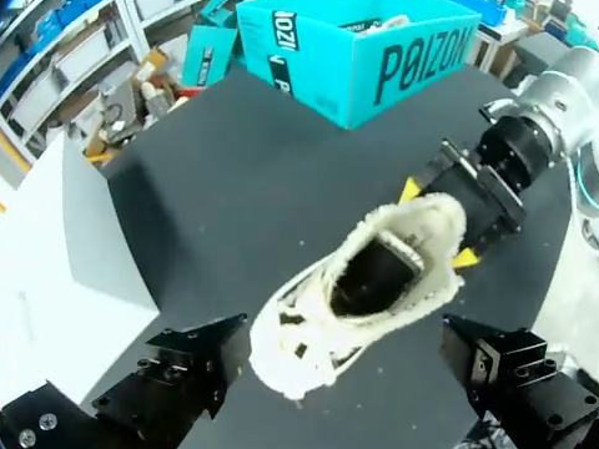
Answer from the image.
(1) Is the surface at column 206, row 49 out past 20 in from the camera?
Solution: yes
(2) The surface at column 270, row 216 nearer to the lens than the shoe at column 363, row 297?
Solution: no
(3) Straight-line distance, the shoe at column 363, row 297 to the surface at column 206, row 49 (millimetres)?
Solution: 1621 mm
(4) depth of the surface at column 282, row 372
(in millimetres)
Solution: 197 mm
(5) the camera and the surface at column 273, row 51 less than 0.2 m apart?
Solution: no
